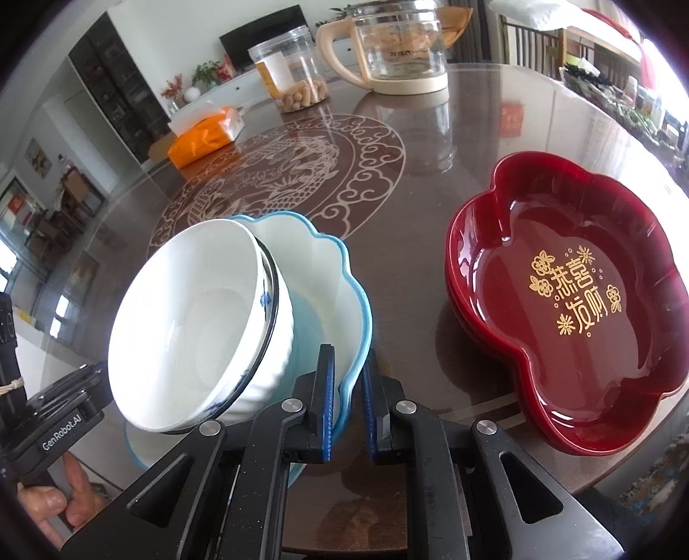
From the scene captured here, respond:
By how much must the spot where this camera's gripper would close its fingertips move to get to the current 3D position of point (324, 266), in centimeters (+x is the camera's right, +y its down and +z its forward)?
(-1.0, -4.6, 1.0)

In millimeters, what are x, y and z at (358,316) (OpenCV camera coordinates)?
(7, 13, 109)

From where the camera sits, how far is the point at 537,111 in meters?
0.254

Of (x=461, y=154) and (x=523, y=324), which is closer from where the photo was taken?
(x=523, y=324)

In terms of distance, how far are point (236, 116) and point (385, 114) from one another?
29.6cm

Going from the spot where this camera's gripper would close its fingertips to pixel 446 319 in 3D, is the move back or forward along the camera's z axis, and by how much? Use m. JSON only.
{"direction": "forward", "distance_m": 0.023}

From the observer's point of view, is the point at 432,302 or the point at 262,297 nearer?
the point at 262,297

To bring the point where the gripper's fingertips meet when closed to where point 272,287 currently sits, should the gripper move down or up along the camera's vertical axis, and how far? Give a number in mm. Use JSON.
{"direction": "up", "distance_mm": 35}

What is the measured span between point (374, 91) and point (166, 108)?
308.0cm

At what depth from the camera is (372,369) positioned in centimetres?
9.9

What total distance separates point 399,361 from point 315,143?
0.945ft

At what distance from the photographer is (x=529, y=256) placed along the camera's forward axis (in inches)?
5.19

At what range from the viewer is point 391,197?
0.220m

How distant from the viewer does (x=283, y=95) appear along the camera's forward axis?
0.376 metres

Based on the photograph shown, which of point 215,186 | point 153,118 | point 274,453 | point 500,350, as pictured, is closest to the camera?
point 274,453

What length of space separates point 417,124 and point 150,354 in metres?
0.355

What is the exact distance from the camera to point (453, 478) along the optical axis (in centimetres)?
4.7

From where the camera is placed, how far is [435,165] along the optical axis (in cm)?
22.9

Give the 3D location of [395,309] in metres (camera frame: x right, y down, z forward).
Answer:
(0.035, 0.015, 0.166)

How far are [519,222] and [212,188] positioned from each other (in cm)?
36.4

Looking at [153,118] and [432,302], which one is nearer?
[432,302]

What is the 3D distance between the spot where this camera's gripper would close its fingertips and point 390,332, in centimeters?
4.2

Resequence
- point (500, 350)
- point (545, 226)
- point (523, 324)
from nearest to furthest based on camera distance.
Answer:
point (500, 350)
point (523, 324)
point (545, 226)

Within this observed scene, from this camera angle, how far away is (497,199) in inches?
5.04

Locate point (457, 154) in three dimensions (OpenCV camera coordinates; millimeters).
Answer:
(120, -135, 231)

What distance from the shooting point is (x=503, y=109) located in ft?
0.879

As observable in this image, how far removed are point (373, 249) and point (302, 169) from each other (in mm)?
152
